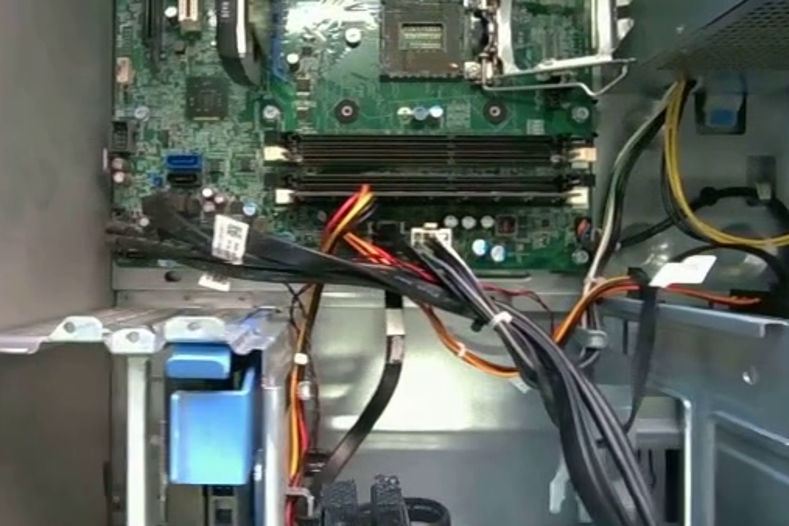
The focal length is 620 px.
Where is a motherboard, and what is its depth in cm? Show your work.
Location: (307, 28)
Endpoints: (115, 73), (590, 73)
Apparent span = 590 - 115 = 475 px
True span ≈ 23.6 cm
Depth = focal length × true span / apparent span = 620 × 23.6 / 475 = 30.8 cm
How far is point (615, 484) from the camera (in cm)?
21.5
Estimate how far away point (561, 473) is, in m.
0.27
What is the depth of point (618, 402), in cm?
26.4
